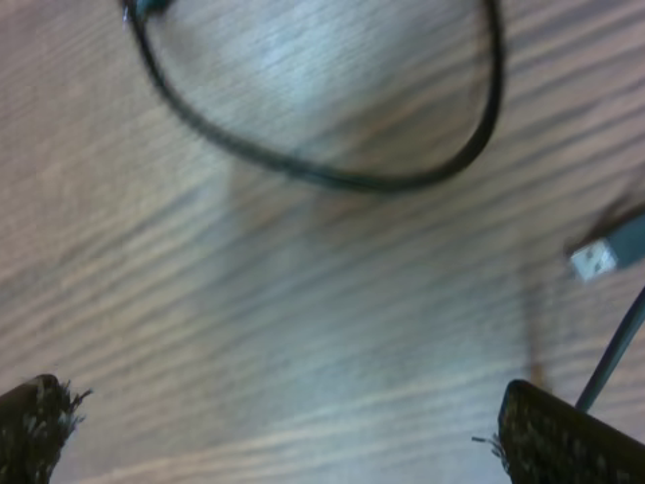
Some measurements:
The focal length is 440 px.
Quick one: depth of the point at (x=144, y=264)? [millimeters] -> 188
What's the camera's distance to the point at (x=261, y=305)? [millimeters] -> 191
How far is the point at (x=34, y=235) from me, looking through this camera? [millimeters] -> 187
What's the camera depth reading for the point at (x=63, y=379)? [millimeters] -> 212
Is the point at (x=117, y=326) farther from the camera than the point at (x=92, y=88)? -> yes
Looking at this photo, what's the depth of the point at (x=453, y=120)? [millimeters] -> 162
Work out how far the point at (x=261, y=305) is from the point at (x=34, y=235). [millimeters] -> 108
